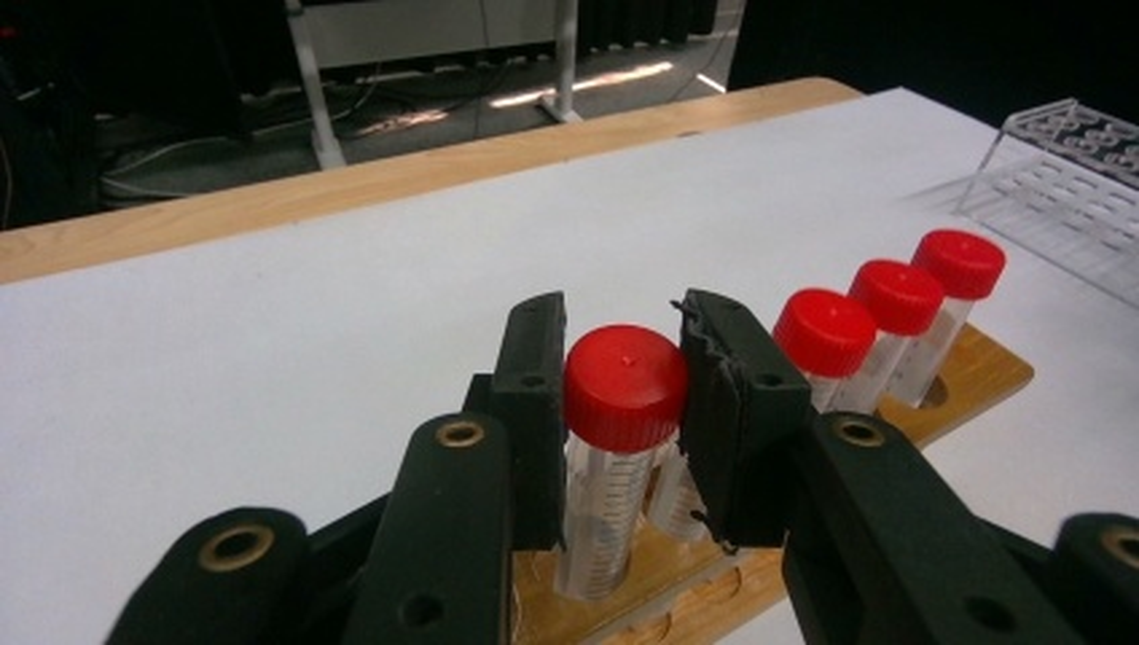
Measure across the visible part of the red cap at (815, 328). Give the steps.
Actual size: about 2.0 cm
Endpoints: (781, 312), (866, 354)
Apparent size = sqrt((866 - 781)^2 + (354 - 312)^2) = 95 px
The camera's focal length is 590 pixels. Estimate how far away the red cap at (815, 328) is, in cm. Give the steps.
Depth = focal length * actual size / apparent size = 590 * 2.0 / 95 = 12.4 cm
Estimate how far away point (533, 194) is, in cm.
41.3
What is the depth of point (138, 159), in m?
1.606
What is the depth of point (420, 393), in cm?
27.8
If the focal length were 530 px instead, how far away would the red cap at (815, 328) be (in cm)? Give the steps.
Depth = focal length * actual size / apparent size = 530 * 2.0 / 95 = 11.2 cm
